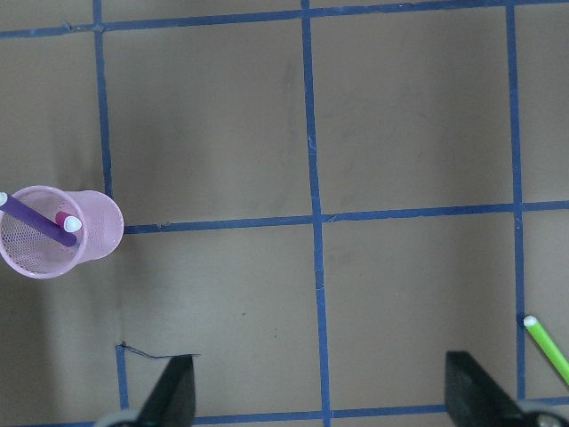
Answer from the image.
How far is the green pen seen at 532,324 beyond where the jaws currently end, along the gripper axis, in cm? About 31.6 centimeters, forward only.
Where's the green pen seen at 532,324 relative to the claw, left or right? For the green pen seen at 532,324, it's right.
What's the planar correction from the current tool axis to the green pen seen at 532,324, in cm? The gripper should go 27.6 centimeters to the right and 10.8 centimeters down.
